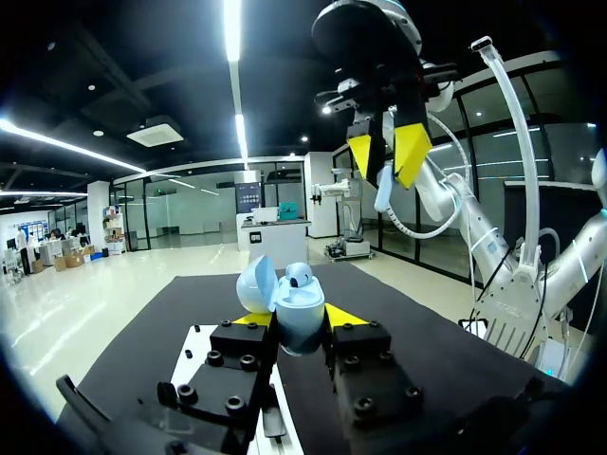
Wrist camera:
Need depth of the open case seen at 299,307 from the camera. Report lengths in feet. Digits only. 0.3
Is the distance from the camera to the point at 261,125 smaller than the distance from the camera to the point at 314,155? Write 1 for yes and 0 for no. 1
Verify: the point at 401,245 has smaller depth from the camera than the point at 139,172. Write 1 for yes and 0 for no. 1
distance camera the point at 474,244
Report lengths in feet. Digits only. 1.5
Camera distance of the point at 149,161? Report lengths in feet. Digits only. 12.4
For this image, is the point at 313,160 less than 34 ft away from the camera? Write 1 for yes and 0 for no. 1
